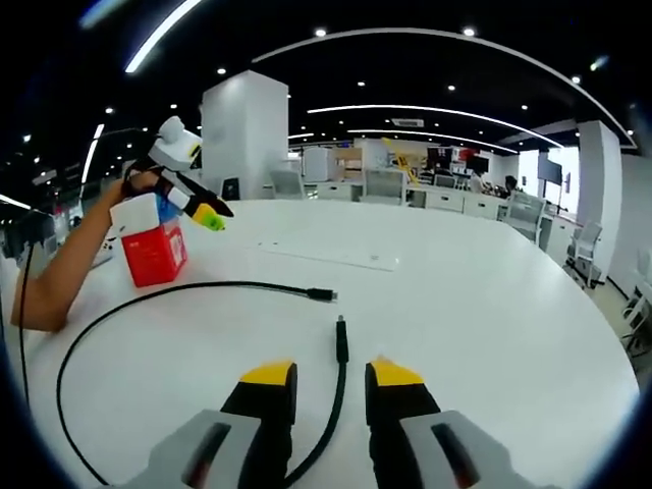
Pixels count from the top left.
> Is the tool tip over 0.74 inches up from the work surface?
yes
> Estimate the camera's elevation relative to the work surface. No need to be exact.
6 inches
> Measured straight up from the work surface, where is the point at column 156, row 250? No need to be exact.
2 inches
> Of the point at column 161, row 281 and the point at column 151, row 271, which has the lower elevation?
the point at column 161, row 281
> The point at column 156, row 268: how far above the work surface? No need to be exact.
1 inch
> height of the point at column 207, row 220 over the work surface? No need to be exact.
3 inches
